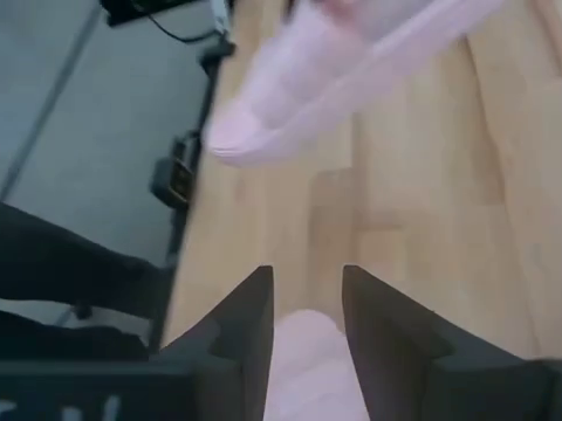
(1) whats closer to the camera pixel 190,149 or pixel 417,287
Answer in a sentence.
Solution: Pixel 417,287 is closest.
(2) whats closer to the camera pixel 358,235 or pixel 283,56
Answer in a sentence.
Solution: Pixel 283,56 is closest.
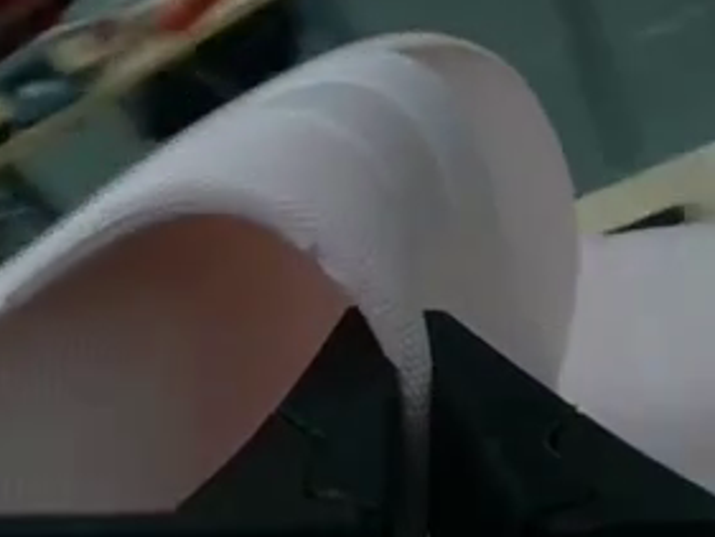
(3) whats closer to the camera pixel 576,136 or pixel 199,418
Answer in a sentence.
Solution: Pixel 199,418 is closest.
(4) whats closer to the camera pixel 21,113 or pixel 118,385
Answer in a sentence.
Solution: Pixel 118,385 is closest.
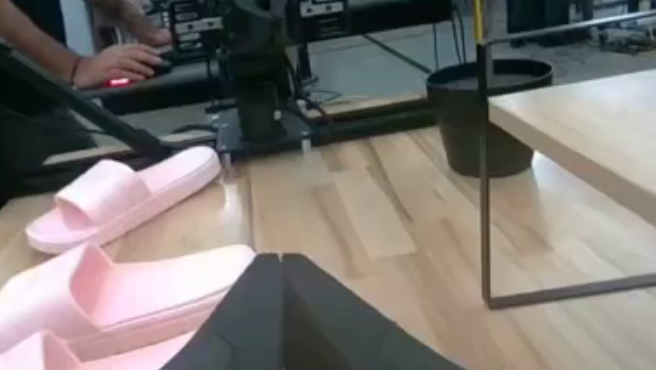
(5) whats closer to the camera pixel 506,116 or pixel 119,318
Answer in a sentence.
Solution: Pixel 506,116 is closest.
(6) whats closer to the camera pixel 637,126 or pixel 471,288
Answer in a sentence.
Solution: Pixel 637,126 is closest.
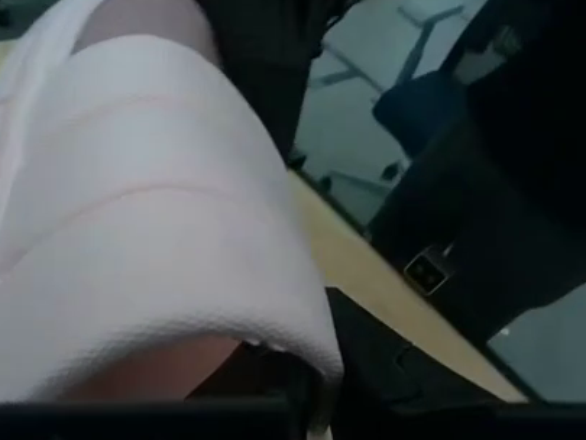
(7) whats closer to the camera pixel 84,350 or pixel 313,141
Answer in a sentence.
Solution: Pixel 84,350 is closest.
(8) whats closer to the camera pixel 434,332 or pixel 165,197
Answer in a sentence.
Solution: Pixel 165,197 is closest.
